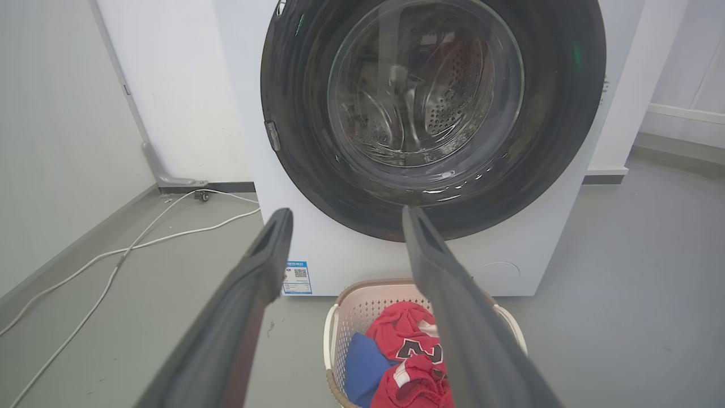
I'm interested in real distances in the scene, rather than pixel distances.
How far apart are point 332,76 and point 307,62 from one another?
4.9 centimetres

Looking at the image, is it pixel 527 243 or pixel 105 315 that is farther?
pixel 105 315

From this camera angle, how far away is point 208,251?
89.9cm

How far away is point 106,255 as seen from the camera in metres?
0.891

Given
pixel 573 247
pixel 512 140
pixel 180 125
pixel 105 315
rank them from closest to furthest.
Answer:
1. pixel 512 140
2. pixel 105 315
3. pixel 573 247
4. pixel 180 125

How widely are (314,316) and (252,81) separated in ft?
1.738

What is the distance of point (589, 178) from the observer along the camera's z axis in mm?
1119

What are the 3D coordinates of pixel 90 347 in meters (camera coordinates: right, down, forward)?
(-0.633, 0.355, 0.614)

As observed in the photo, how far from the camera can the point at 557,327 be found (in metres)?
0.607

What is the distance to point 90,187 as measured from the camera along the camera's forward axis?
87.6 cm

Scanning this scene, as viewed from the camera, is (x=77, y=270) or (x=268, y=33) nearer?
(x=268, y=33)

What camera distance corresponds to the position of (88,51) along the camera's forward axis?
2.759ft

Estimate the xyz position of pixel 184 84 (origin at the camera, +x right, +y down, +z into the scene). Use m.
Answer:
(-0.635, -0.408, 0.986)

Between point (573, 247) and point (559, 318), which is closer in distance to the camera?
point (559, 318)

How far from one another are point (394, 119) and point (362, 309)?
0.383 metres

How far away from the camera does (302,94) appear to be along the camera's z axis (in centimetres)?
41.7

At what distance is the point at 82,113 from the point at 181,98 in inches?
11.70

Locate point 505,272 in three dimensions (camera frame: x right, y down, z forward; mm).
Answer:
(323, 169, 612)

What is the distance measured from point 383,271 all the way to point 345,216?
0.192 m

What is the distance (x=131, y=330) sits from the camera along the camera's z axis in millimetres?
653

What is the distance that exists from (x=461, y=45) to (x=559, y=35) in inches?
5.13

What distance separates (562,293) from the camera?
2.255 feet

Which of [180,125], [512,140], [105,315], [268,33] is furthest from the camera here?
[180,125]
